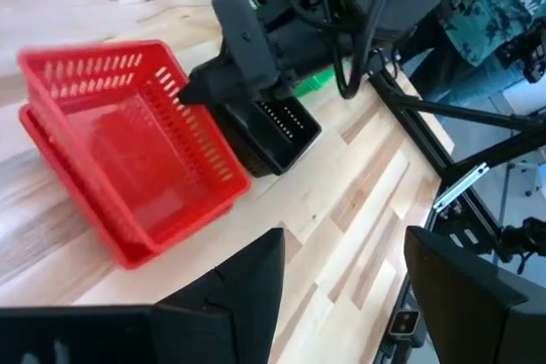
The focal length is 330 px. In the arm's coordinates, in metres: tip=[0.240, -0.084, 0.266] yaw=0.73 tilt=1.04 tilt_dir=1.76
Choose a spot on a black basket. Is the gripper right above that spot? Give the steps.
Black basket: pixel (269, 129)
Where the gripper would land: (125, 314)
Error right in the image ≈ 0.127 m
Error up in the image ≈ 0.263 m
Image right, in the arm's axes = (cos(yaw), sin(yaw)) = (cos(0.73), sin(0.73)) = (0.745, 0.667)
Image up, in the arm's axes = (-sin(yaw), cos(yaw)) = (-0.667, 0.745)
Move = error right × image right + error up × image up = 0.127 × (0.745, 0.667) + 0.263 × (-0.667, 0.745) = (-0.081, 0.281) m
Target = tip + move = (0.240, -0.084) + (-0.081, 0.281) = (0.159, 0.197) m
Distance to move = √((-0.081)² + 0.281²) = 0.292 m
Lined up (within 0.02 m)? 0.292 ≥ 0.02, so no
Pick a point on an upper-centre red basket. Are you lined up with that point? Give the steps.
Upper-centre red basket: pixel (155, 177)
Where the gripper would land: (125, 314)
Error right in the image ≈ -0.006 m, ignoring height (the point only appears right of the landing spot because of the viewpoint)
Error up in the image ≈ 0.136 m
Image right, in the arm's axes = (cos(yaw), sin(yaw)) = (cos(0.73), sin(0.73)) = (0.745, 0.667)
Image up, in the arm's axes = (-sin(yaw), cos(yaw)) = (-0.667, 0.745)
Move = error right × image right + error up × image up = -0.006 × (0.745, 0.667) + 0.136 × (-0.667, 0.745) = (-0.095, 0.097) m
Target = tip + move = (0.240, -0.084) + (-0.095, 0.097) = (0.145, 0.013) m
Distance to move = √((-0.095)² + 0.097²) = 0.136 m
Lined up (within 0.02 m)? 0.136 ≥ 0.02, so no
